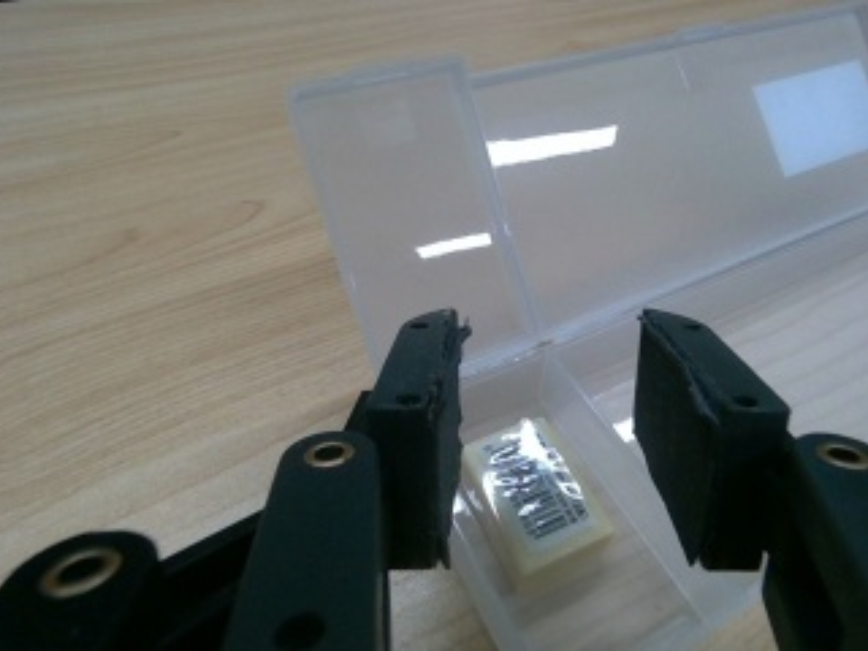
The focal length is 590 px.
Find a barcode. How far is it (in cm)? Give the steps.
Position in the image: (541, 500)
Edges: (511, 436), (558, 531)
Size in the image = sqrt((558 - 511)^2 + (531 - 436)^2) = 106 px
Actual size ≈ 2.3 cm
Depth = focal length * actual size / size in the image = 590 * 2.3 / 106 = 12.8 cm
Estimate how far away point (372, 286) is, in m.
0.132
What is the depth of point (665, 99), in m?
0.173
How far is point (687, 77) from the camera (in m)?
0.177
